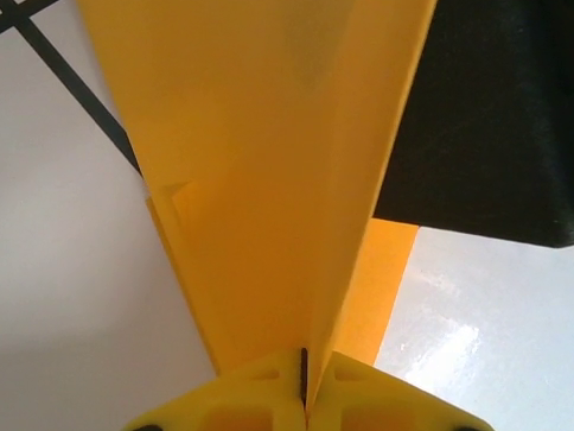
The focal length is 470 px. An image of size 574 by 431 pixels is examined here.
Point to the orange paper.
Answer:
[268,130]

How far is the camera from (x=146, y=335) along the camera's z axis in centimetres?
10.6

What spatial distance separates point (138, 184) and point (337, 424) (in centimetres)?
7.1

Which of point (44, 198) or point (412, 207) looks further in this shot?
point (44, 198)

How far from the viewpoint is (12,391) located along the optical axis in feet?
0.326

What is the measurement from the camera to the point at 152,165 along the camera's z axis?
0.110 metres

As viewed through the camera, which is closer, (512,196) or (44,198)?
(512,196)

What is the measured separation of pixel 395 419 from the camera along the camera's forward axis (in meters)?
0.070

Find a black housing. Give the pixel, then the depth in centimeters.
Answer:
(517,94), 5.9 centimeters

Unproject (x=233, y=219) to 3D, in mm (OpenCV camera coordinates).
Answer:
(-12, 1, 105)

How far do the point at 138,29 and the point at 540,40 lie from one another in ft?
0.295

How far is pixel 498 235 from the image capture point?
68mm

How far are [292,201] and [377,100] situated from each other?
0.034 meters

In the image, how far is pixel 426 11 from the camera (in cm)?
6.2

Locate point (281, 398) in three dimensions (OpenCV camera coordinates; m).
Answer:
(-0.001, 0.028, 0.072)

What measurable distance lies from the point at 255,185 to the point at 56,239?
0.150ft

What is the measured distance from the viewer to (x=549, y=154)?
6.0 centimetres

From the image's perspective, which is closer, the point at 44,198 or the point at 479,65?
the point at 479,65

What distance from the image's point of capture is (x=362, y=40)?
0.073m
